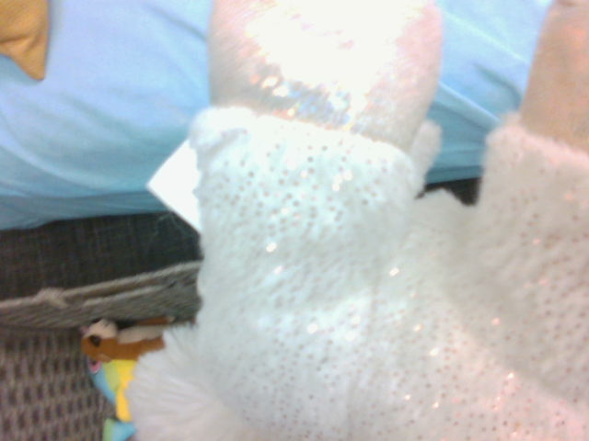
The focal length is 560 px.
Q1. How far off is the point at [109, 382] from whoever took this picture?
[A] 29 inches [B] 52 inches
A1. A

